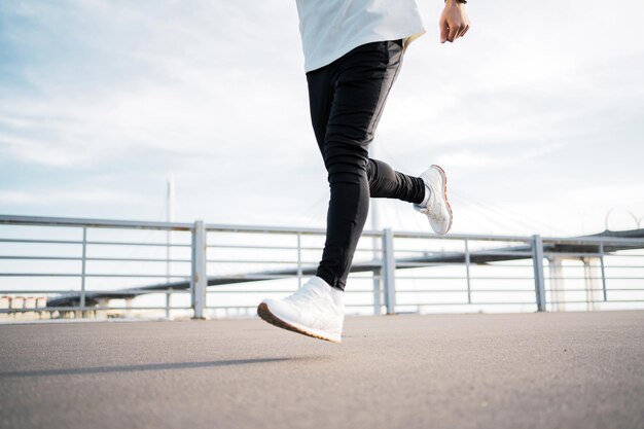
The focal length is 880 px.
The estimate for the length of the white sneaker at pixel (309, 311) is 1 ft.
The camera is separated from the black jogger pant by 10 ft.
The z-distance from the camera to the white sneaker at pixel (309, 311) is 10 ft.
